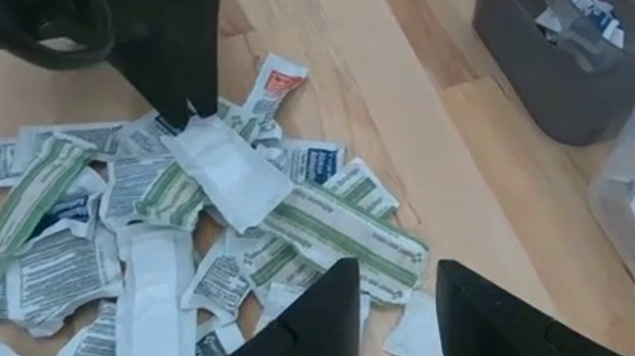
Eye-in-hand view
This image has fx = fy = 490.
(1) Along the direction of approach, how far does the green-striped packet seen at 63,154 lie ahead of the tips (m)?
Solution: Along where the gripper points, the separation between its tips and the green-striped packet seen at 63,154 is 0.152 m.
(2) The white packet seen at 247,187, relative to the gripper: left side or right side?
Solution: Aligning the TCP with the white packet seen at 247,187 requires a shift to the left.
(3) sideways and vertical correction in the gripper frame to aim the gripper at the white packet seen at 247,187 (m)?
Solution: To line the gripper up with the white packet seen at 247,187 in its own frame, it should move 0.063 m to the left and 0.026 m down.
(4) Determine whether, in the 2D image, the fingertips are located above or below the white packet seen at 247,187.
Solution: In the 2D image, the fingertips are below the white packet seen at 247,187.
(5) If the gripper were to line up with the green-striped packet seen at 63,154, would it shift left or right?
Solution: Horizontally, the green-striped packet seen at 63,154 is offset from the gripper to the left.
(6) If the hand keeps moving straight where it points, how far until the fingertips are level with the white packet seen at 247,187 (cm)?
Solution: Only counting the approach direction, the white packet seen at 247,187 is forward of the fingertip plane by 13.5 cm.
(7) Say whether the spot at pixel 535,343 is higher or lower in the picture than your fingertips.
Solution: In the picture, the spot at pixel 535,343 appears lower than the fingertips.
